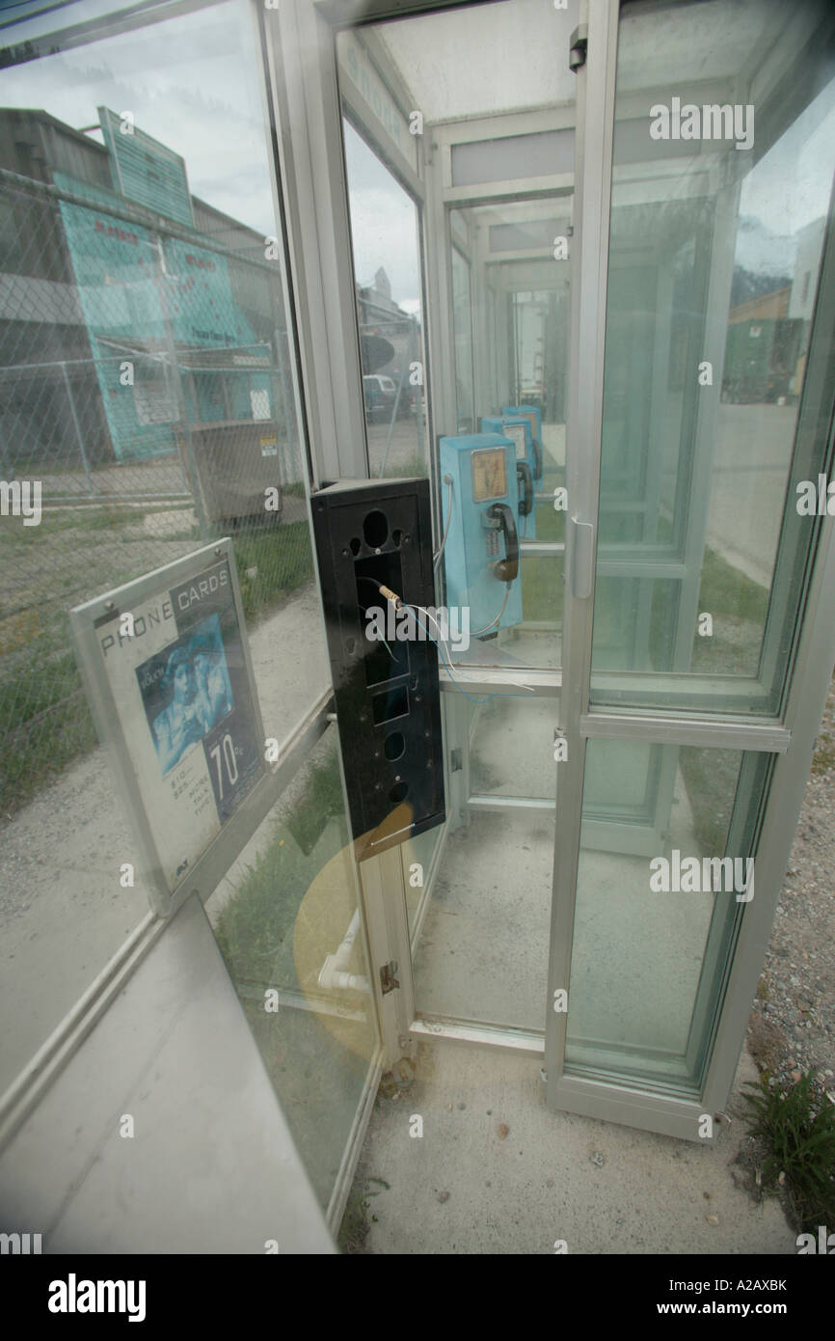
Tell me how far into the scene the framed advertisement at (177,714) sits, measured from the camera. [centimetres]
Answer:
109.8
